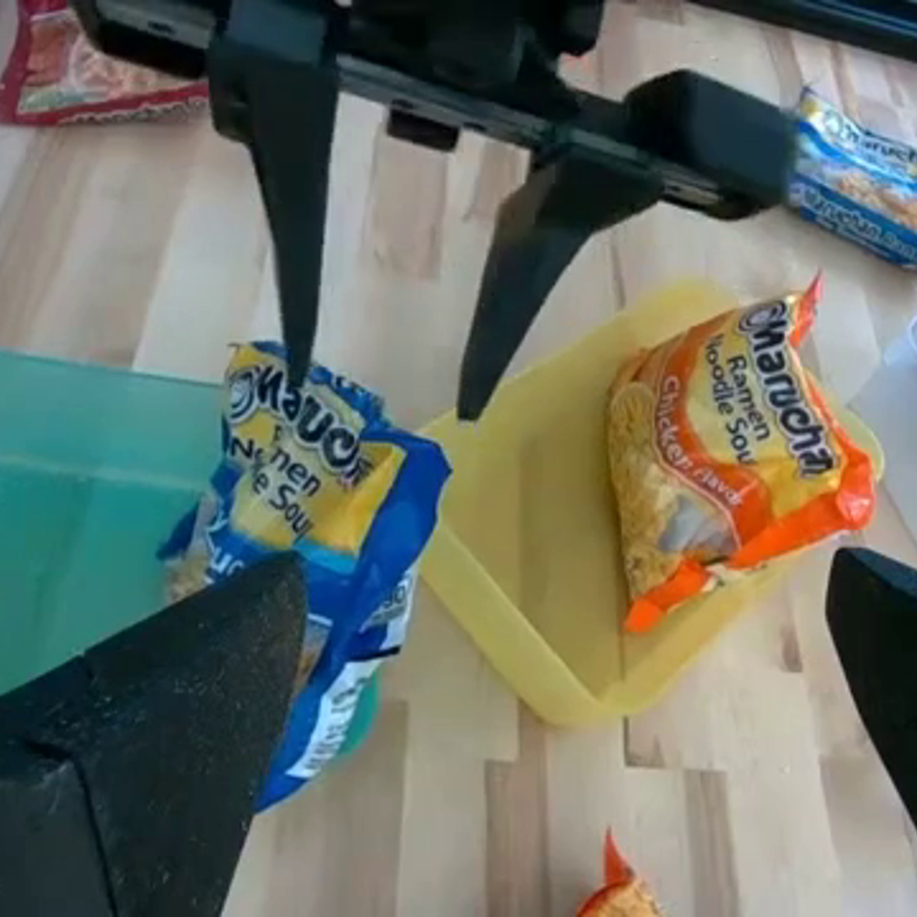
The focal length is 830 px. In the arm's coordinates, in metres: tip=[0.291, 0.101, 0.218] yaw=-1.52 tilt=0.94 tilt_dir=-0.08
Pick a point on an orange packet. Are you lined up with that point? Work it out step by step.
Orange packet: at (734, 457)
Where the gripper would land, going straight down: (422, 836)
Error right in the image ≈ 0.109 m
Error up in the image ≈ 0.133 m
Image right, in the arm's axes = (cos(yaw), sin(yaw)) = (cos(-1.52), sin(-1.52)) = (0.051, -0.999)
Image up, in the arm's axes = (-sin(yaw), cos(yaw)) = (0.999, 0.051)
Move = error right * image right + error up * image up = 0.109 * (0.051, -0.999) + 0.133 * (0.999, 0.051) = (0.138, -0.102) m
New position = tip + move = (0.291, 0.101) + (0.138, -0.102) = (0.429, -0.001) m
Length of the move = sqrt(0.138^2 + (-0.102)^2) = 0.172 m
Lined up (within 0.02 m)? 0.172 >= 0.02, so no
